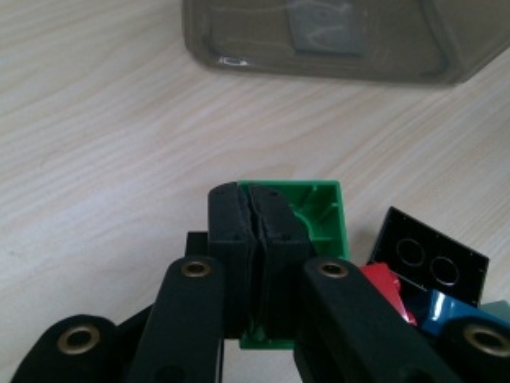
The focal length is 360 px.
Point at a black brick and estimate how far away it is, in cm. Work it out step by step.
Position in the image: (429, 256)
Opposite edges: (378, 241), (479, 295)
Size in the image = sqrt((479 - 378)**2 + (295 - 241)**2) = 115 px
Physical size ~ 4.8 cm
Distance = focal length * physical size / size in the image = 360 * 4.8 / 115 = 15.0 cm
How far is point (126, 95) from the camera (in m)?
0.212
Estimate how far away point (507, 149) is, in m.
0.221
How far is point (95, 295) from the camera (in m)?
0.159
